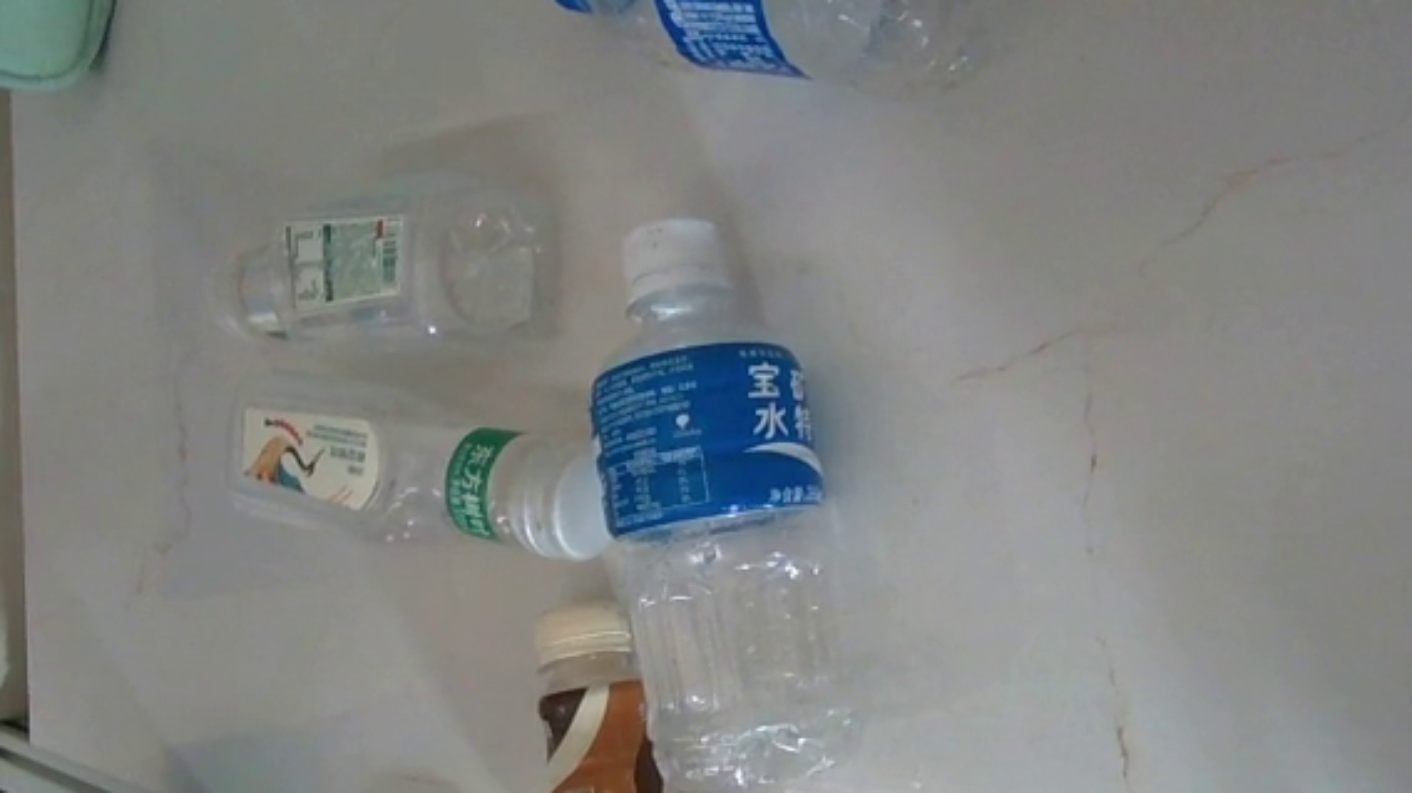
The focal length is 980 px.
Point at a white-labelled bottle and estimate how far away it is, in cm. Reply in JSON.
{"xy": [354, 458], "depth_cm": 33.8}
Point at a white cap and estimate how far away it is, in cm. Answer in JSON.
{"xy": [669, 254], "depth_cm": 27.6}
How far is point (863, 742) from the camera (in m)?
0.298
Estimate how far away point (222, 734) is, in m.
0.501
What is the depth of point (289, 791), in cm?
47.1
